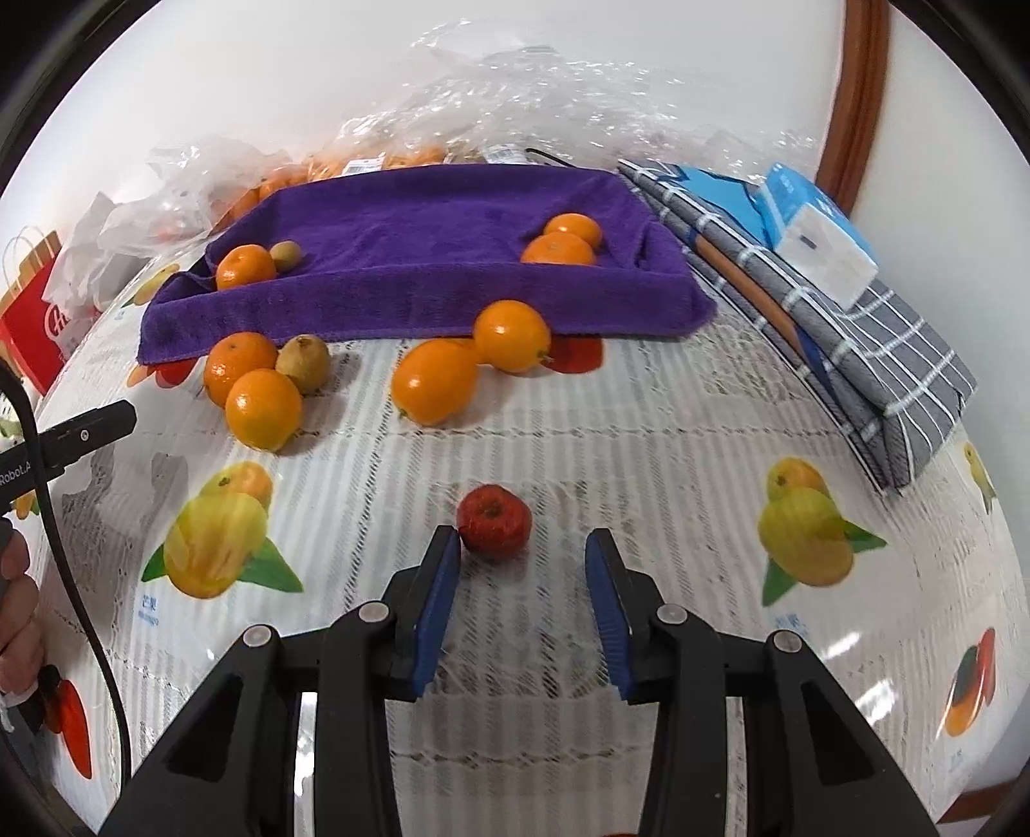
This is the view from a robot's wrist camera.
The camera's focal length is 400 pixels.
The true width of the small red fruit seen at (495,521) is 2.3 cm.
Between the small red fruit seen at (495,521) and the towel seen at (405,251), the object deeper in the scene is the towel.
